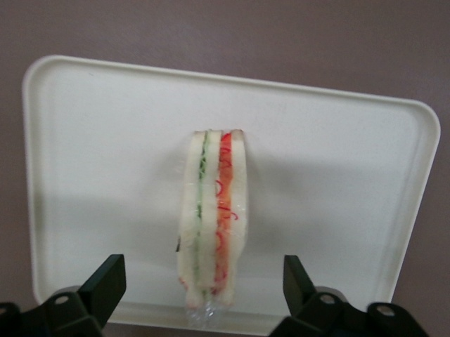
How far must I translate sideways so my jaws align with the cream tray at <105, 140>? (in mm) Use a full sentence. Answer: Measured sideways from the fingers, the position of the cream tray at <105, 140> is 101 mm to the left.
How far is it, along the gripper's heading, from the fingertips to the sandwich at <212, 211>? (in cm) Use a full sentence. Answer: In the gripper's forward direction, the gap from the tips to the sandwich at <212, 211> measures 4.3 cm.
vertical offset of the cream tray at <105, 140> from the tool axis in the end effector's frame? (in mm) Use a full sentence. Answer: In the gripper's frame, the vertical correction needed to align with the cream tray at <105, 140> is 66 mm up.
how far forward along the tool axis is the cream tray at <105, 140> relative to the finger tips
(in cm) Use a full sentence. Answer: Moving straight along its axis, the tool tip reaches the level of the cream tray at <105, 140> after 10.4 cm.
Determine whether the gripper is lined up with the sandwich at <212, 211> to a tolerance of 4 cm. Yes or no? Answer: Yes.
